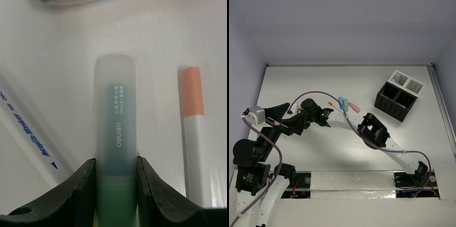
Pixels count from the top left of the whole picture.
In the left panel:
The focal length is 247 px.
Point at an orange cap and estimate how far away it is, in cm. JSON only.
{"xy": [192, 93], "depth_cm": 14.7}
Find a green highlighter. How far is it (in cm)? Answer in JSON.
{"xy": [115, 118], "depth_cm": 13.8}
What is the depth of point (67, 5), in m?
0.162
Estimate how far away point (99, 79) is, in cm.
15.0
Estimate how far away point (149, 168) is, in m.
0.122
